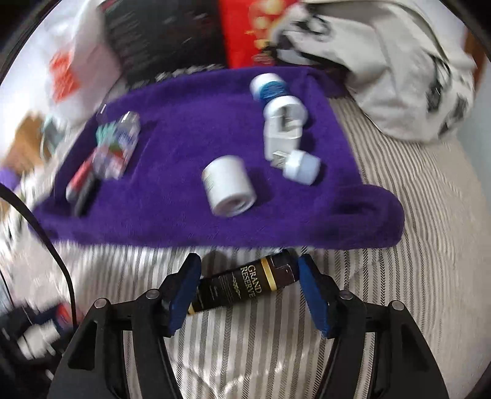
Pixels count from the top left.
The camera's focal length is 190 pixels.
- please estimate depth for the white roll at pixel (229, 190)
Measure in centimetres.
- Roughly 11.6 centimetres.
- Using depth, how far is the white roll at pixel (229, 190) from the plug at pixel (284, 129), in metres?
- Approximately 0.067 metres.
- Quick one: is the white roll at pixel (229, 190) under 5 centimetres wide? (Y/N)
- Y
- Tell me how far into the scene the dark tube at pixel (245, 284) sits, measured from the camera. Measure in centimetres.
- Around 11.2 centimetres.
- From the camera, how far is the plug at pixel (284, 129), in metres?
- Its depth is about 0.136 metres.
